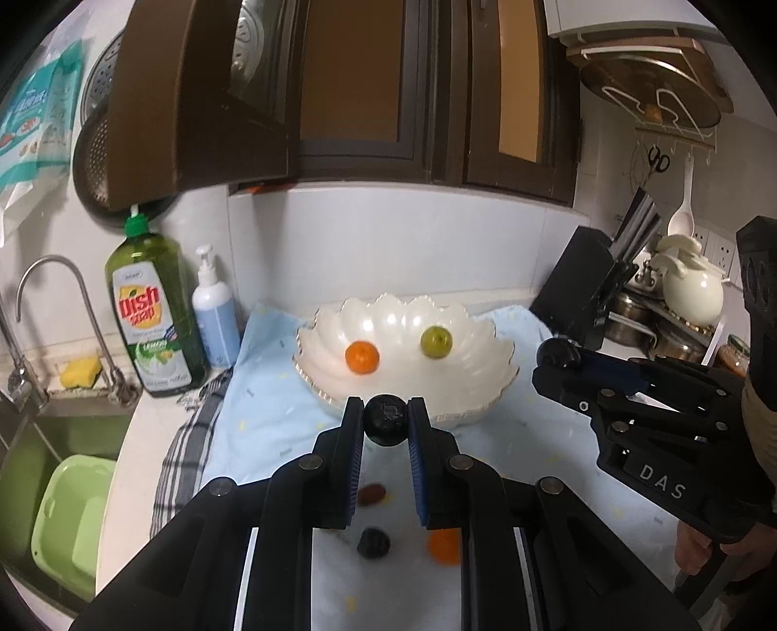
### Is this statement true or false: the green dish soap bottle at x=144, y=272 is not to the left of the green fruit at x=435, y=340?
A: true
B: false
B

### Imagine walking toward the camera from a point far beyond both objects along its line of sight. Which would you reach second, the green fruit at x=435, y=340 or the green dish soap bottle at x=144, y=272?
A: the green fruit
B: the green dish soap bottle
B

